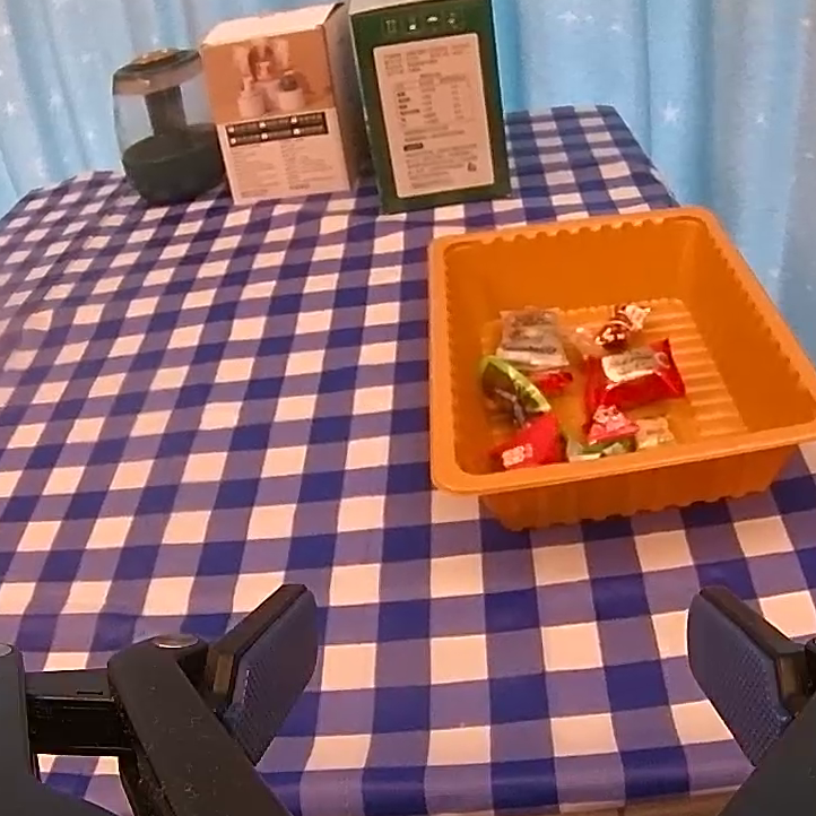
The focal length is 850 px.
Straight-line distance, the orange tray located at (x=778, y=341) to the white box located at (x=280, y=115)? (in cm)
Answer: 57.2 centimeters
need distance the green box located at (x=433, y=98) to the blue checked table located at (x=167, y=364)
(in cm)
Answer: 33.4 centimeters
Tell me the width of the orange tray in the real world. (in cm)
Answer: 21.4 centimeters
